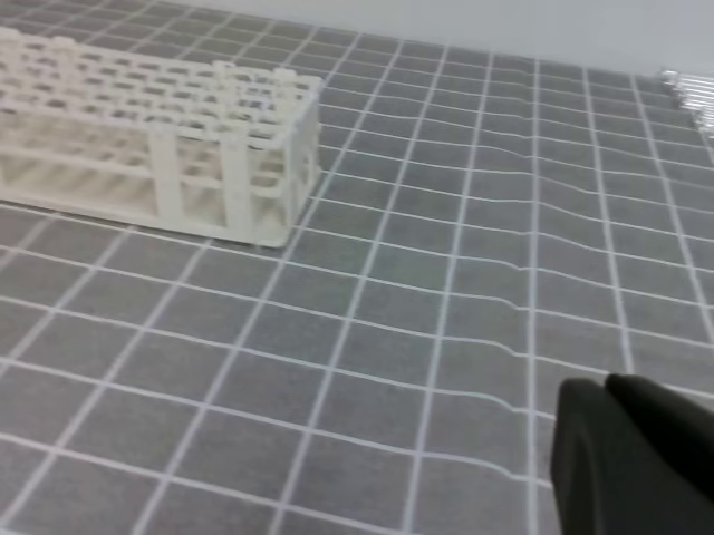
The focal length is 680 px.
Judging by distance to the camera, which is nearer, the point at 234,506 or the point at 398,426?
the point at 234,506

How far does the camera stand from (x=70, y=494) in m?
0.260

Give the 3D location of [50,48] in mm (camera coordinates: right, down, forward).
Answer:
(-193, -156, 448)

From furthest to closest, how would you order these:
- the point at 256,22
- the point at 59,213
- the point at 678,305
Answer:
1. the point at 256,22
2. the point at 59,213
3. the point at 678,305

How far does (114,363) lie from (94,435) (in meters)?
0.042

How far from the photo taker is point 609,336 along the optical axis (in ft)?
1.166

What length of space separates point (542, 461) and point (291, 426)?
10.7 centimetres

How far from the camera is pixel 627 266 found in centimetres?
40.9

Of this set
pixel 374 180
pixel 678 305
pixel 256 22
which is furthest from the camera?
pixel 256 22

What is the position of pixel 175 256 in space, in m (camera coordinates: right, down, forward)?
(-0.096, -0.017, 0.385)

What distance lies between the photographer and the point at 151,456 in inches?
10.87

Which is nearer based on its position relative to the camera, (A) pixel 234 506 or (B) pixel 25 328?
(A) pixel 234 506

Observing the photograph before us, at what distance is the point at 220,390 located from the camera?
307mm

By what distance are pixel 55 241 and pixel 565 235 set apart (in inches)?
12.11

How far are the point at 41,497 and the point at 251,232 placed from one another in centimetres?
18.3

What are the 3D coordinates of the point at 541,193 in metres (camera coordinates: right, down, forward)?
(0.138, -0.065, 0.477)

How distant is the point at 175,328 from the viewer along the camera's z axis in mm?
337

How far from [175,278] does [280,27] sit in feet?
1.515

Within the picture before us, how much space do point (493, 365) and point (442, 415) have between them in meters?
0.045

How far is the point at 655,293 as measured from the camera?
1.278ft

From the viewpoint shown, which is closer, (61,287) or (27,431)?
(27,431)

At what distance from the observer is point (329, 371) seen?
320 mm

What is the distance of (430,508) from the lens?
264 mm
